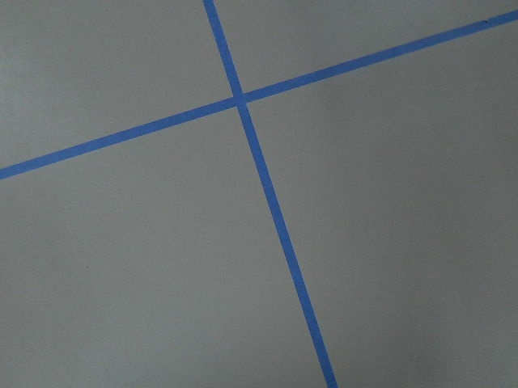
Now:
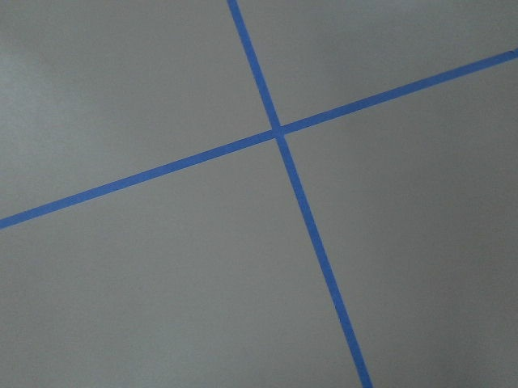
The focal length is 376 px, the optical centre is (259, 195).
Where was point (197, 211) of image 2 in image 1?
[151, 183]
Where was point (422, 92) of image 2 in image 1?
[393, 61]
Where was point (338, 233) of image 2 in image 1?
[301, 209]
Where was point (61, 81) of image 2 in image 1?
out of view
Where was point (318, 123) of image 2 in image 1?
[283, 91]
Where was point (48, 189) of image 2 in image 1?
out of view
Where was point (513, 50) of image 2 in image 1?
[489, 19]
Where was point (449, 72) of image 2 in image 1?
[422, 40]
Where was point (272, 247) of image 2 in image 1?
[231, 223]
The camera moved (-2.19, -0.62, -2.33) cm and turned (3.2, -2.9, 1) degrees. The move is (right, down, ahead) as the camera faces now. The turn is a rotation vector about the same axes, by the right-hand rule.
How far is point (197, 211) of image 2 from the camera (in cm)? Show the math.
Same point in image 1: (151, 183)
Lens distortion: small
With the camera's turn undone = (151, 183) rotated by (-3.2, 2.9, -1) degrees = (171, 206)
Shift in x = 171 - 197 = -26 px
Pixels from centre = 171 - 259 = -88 px
Depth = (focal length * move right - pixels from centre * move ahead) / shift = (376 * (-2.19) - (-88) * (-2.33)) / (-26) = (-823.44 - 205.04) / (-26) = -1028.48 / (-26) = 39.6 cm
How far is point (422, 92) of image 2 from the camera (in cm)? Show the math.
Same point in image 1: (393, 61)
Lens distortion: small
With the camera's turn undone = (393, 61) rotated by (-3.2, 2.9, -1) degrees = (410, 79)
Shift in y = 79 - 92 = -13 px
Pixels from centre = 79 - 195 = -116 px
Depth = (focal length * move down - pixels from centre * move ahead) / shift = (376 * (-0.62) - (-116) * (-2.33)) / (-13) = (-233.12 - 270.28) / (-13) = -503.4 / (-13) = 38.7 cm
